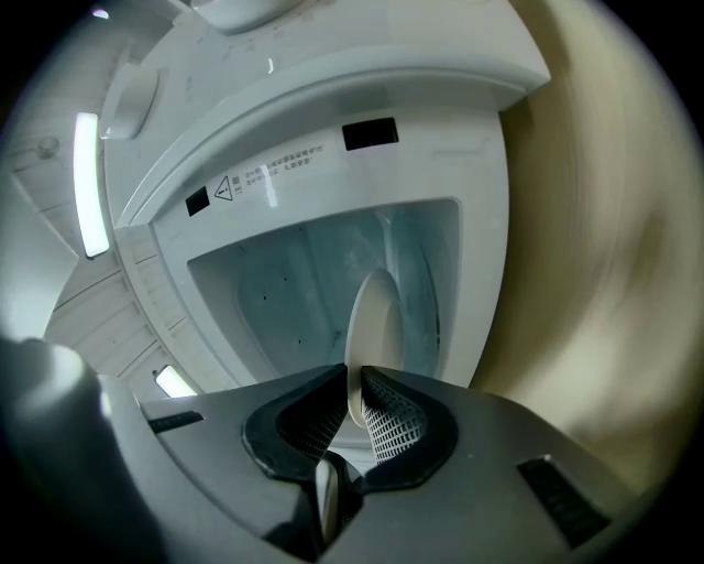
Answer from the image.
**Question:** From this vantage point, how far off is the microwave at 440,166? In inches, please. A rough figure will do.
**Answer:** 2 in.

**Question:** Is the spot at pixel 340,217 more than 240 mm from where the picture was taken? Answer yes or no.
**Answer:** Yes.

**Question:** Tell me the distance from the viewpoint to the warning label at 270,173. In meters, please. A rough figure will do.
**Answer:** 0.06 m.

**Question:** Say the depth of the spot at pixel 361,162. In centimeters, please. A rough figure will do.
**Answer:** 6 cm.

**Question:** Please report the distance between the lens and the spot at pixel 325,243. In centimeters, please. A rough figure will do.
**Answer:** 34 cm.

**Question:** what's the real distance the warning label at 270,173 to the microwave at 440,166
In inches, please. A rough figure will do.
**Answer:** 3 in.

